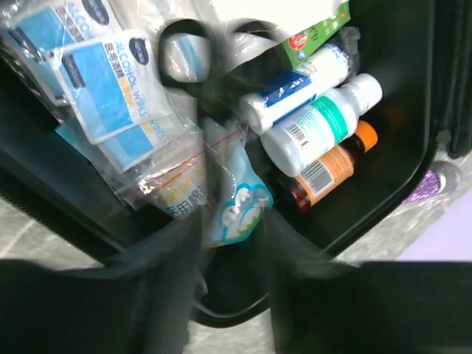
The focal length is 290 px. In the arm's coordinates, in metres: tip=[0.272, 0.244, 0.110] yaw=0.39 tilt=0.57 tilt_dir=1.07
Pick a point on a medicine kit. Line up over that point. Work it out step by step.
Medicine kit: pixel (215, 166)
Spot straight below the gripper: (192, 159)
Error right in the image ≈ 0.018 m
Error up in the image ≈ -0.012 m
Image right, in the arm's axes = (cos(yaw), sin(yaw)) = (cos(0.39), sin(0.39)) = (0.925, 0.380)
Image up, in the arm's axes = (-sin(yaw), cos(yaw)) = (-0.380, 0.925)
Move = error right × image right + error up × image up = 0.018 × (0.925, 0.380) + (-0.012) × (-0.380, 0.925) = (0.021, -0.004) m
Goal = tip + move = (0.272, 0.244) + (0.021, -0.004) = (0.293, 0.240) m
Distance to move = √(0.021² + (-0.004)²) = 0.021 m
Already lined up (within 0.02 m)? 0.021 ≥ 0.02, so no
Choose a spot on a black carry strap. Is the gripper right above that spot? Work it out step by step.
Black carry strap: pixel (451, 95)
Spot straight below the gripper: (192, 159)
Error right in the image ≈ 0.167 m
Error up in the image ≈ 0.040 m
Image right, in the arm's axes = (cos(yaw), sin(yaw)) = (cos(0.39), sin(0.39)) = (0.925, 0.380)
Image up, in the arm's axes = (-sin(yaw), cos(yaw)) = (-0.380, 0.925)
Move = error right × image right + error up × image up = 0.167 × (0.925, 0.380) + 0.040 × (-0.380, 0.925) = (0.139, 0.100) m
Goal = tip + move = (0.272, 0.244) + (0.139, 0.100) = (0.411, 0.344) m
Distance to move = √(0.139² + 0.100²) = 0.171 m
Lined up (within 0.02 m)? 0.171 ≥ 0.02, so no
